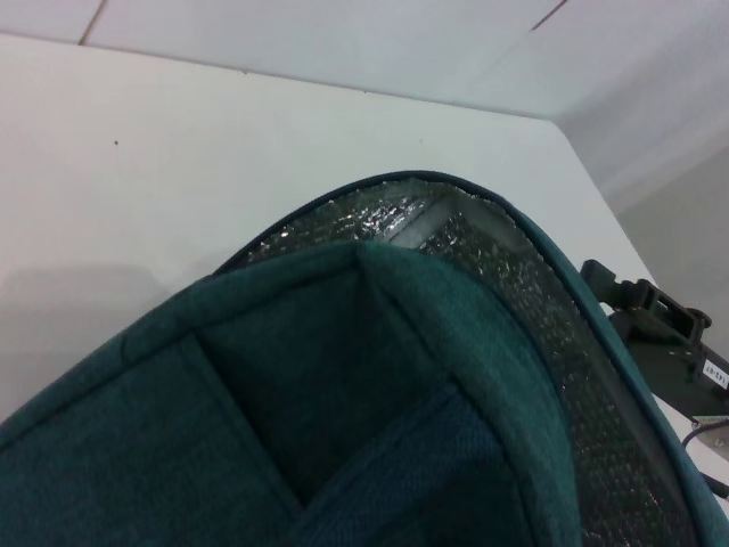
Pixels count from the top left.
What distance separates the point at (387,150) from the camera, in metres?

0.571

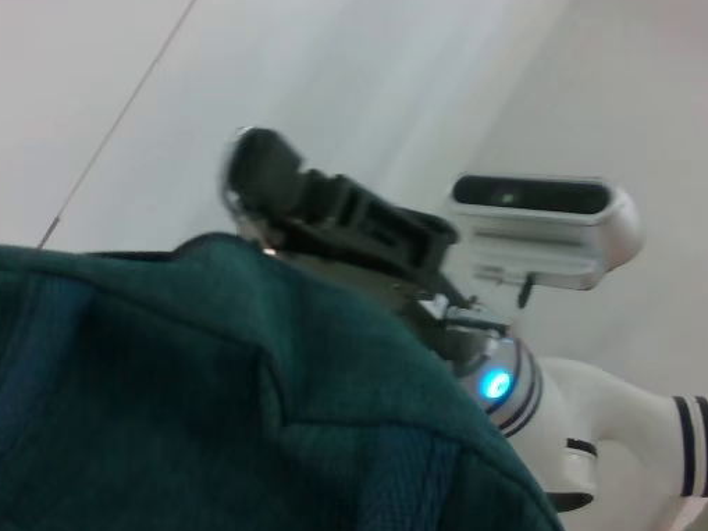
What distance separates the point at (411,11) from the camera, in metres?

1.030

